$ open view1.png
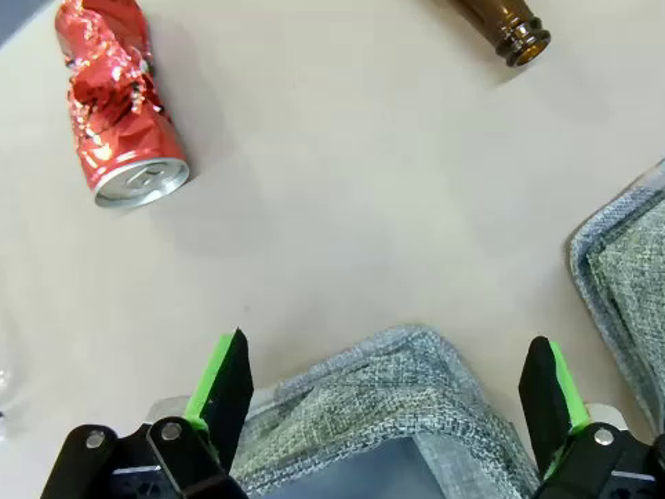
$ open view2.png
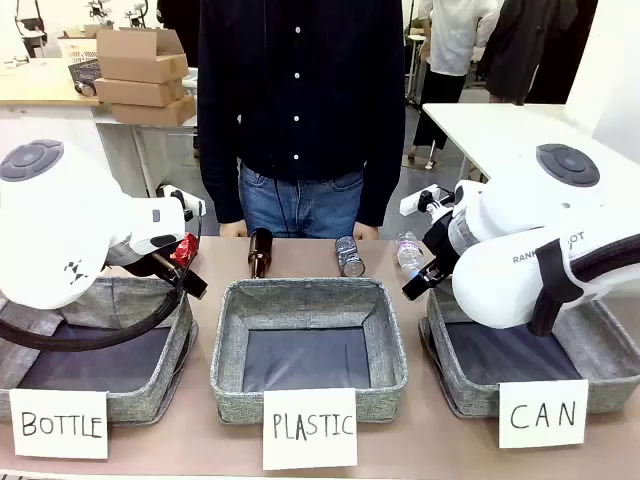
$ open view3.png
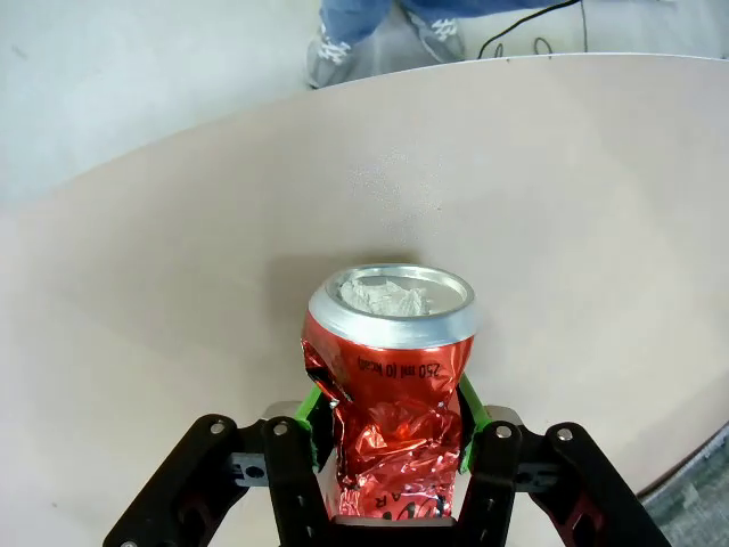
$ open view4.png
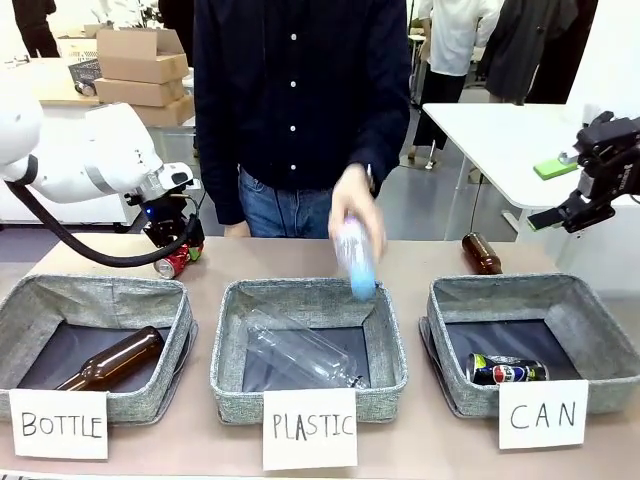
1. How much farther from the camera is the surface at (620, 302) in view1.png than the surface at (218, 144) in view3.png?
46 millimetres
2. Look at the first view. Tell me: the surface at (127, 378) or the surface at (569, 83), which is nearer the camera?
The surface at (569, 83)
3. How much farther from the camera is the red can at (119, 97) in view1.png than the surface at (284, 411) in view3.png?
109 millimetres
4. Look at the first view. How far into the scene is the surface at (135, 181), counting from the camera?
About 247 millimetres
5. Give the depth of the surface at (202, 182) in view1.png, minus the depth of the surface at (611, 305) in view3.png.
86 millimetres
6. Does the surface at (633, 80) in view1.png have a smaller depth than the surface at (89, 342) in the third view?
No
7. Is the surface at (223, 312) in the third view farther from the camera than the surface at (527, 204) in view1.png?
No
